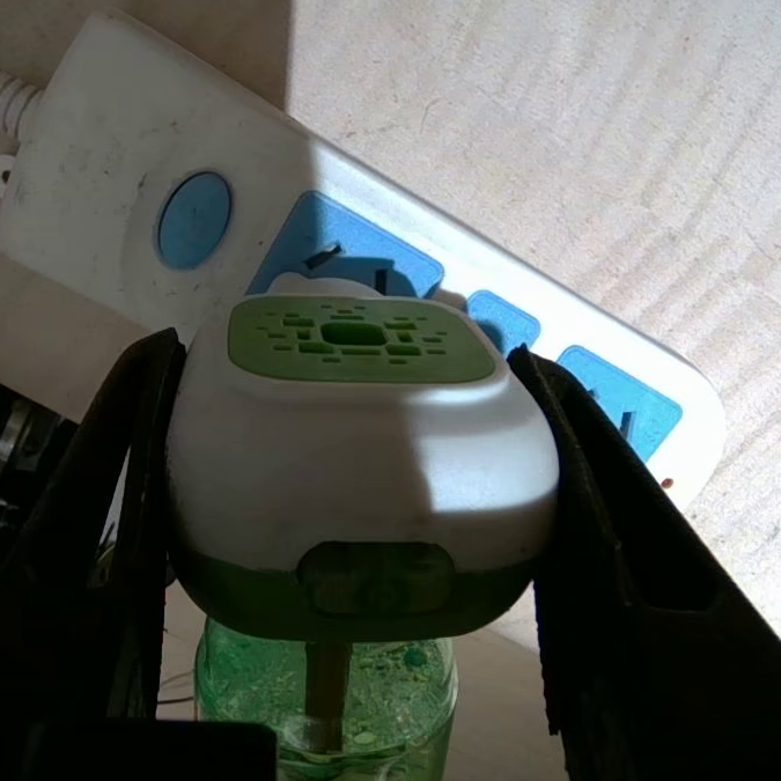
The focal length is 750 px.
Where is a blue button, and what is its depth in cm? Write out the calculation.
Pixel: (194, 220)
Edge pixels: (181, 270), (206, 172)
Apparent size = √((206 - 181)² + (270 - 172)²) = 101 px
Actual size ≈ 2.1 cm
Depth = focal length · actual size / apparent size = 750 · 2.1 / 101 = 15.6 cm
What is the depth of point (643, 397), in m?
0.194
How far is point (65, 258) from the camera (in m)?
0.166
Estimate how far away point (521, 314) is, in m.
0.177
